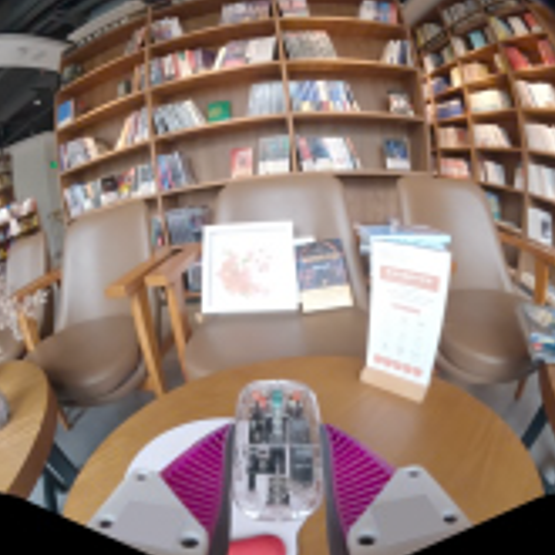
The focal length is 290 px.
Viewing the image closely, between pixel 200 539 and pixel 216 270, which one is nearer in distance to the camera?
pixel 200 539

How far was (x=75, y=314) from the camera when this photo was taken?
998 mm

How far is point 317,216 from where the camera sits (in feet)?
3.253

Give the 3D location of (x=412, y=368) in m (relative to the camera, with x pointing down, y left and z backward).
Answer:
(0.127, -0.196, -0.382)

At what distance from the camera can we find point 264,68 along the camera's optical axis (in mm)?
1532

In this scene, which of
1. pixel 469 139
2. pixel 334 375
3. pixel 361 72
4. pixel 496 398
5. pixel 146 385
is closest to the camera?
pixel 334 375

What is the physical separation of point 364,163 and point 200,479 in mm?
2190

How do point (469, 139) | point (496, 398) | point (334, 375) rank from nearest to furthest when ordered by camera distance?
1. point (334, 375)
2. point (496, 398)
3. point (469, 139)

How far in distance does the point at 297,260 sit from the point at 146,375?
1.943ft

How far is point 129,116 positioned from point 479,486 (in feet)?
7.661

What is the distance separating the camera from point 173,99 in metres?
1.783

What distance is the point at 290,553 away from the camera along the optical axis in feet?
0.607

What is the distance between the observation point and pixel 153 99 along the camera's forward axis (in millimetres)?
1594

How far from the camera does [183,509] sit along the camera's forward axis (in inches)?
2.68

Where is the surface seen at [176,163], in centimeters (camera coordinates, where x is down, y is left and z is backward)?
(-77.5, 66.0, -177.2)

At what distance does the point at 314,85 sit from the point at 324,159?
0.511 m

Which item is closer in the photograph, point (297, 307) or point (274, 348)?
point (274, 348)

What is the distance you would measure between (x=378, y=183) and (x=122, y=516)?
7.427ft

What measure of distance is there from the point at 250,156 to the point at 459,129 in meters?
2.511

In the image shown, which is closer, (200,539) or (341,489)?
(200,539)

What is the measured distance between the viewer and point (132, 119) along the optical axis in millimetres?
1622

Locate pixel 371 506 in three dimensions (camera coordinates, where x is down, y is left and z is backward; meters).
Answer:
(0.072, -0.031, -0.069)

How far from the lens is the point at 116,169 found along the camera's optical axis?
194.7cm
